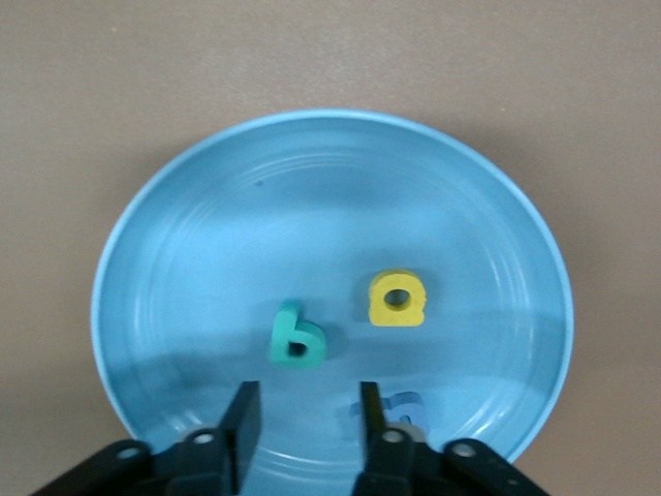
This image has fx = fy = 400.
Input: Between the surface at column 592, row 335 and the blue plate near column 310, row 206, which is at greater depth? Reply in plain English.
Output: the surface at column 592, row 335
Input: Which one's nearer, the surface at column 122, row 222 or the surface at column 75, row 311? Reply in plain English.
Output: The surface at column 122, row 222.
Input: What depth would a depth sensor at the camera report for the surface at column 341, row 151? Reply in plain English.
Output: I'd estimate 6.1 inches.
